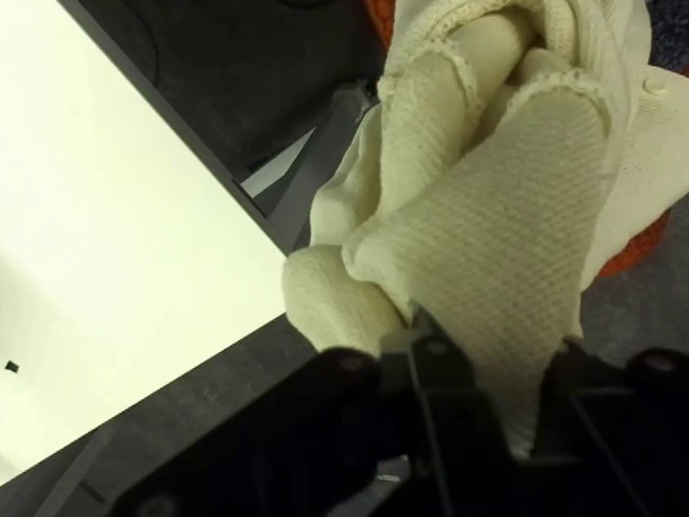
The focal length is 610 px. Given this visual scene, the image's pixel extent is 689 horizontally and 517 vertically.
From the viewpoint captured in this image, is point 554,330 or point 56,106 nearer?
point 554,330

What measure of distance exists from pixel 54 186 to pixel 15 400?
1.400 ft

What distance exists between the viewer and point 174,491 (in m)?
0.089

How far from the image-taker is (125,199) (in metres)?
0.757

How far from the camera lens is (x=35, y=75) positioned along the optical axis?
69.5 cm

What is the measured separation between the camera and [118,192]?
75.3cm

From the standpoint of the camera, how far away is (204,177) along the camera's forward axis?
721mm

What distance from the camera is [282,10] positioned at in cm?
138.8

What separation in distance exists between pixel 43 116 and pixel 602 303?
1390 millimetres

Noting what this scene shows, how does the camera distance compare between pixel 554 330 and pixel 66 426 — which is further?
pixel 66 426

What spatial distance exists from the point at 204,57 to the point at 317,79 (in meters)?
0.283

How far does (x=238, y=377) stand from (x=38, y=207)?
127.4 cm

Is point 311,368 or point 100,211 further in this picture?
point 100,211

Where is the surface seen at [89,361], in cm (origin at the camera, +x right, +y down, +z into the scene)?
(-38.1, 15.4, 91.6)

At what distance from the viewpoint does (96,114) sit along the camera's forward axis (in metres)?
0.705

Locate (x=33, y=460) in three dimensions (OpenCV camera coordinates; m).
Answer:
(-0.538, 0.349, 1.067)

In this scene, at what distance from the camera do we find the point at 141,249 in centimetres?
79.1
